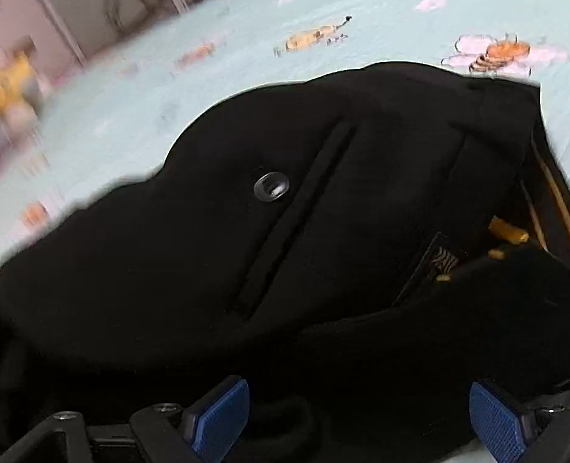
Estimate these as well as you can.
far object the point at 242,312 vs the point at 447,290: point at 242,312
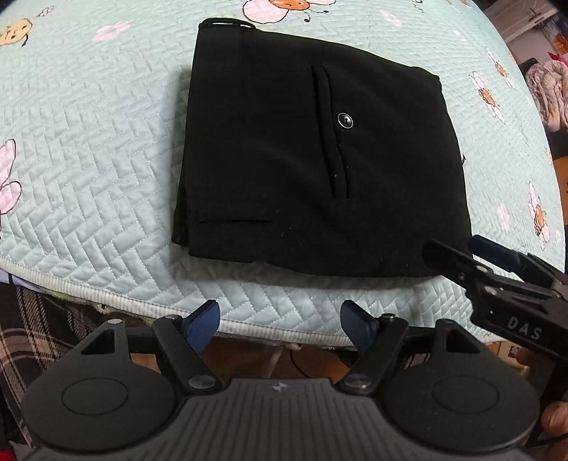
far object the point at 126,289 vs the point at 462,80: point at 462,80
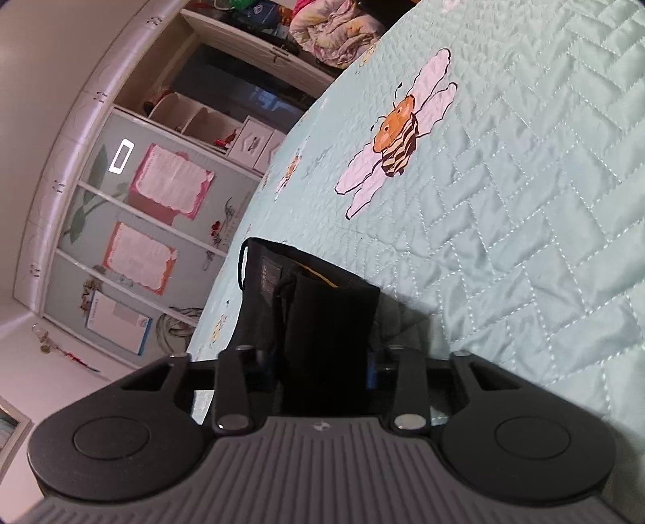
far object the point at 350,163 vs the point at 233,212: point at 233,212
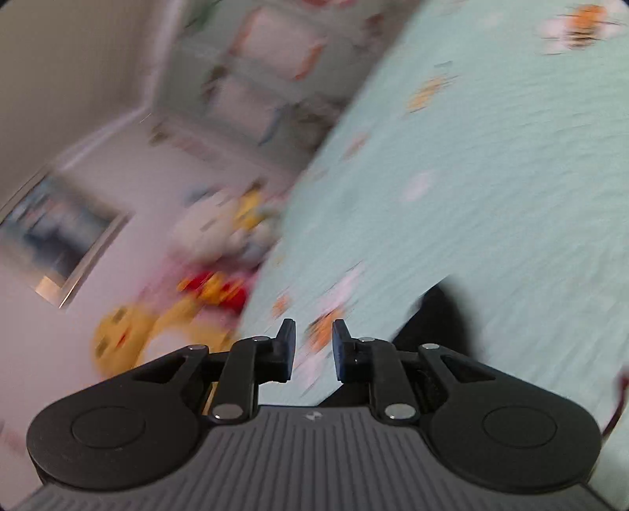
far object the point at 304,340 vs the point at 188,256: point at 188,256
